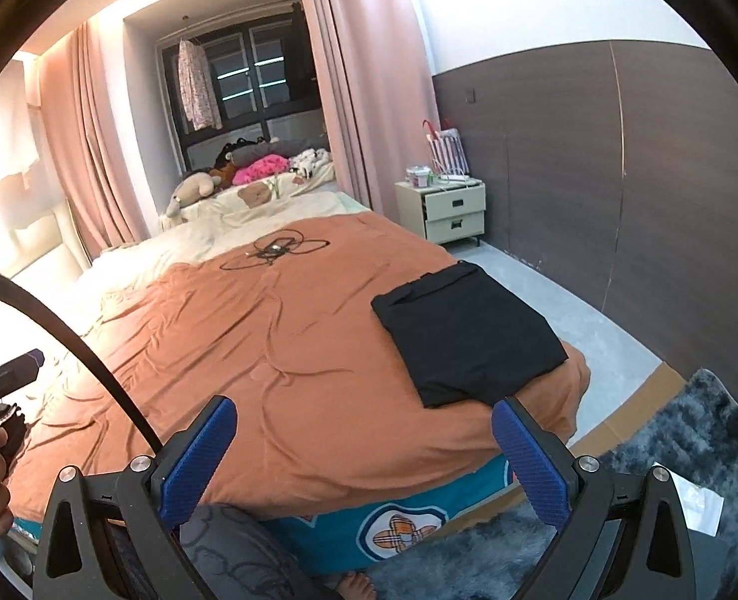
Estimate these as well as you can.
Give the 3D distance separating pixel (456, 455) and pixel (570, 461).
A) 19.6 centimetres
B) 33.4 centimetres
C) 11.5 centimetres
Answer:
B
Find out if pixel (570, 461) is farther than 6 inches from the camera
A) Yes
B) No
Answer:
B
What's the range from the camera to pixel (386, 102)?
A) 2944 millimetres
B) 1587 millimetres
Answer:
B
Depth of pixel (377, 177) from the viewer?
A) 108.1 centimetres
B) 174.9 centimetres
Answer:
B
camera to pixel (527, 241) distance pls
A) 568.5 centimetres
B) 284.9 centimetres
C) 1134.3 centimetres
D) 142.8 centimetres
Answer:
D
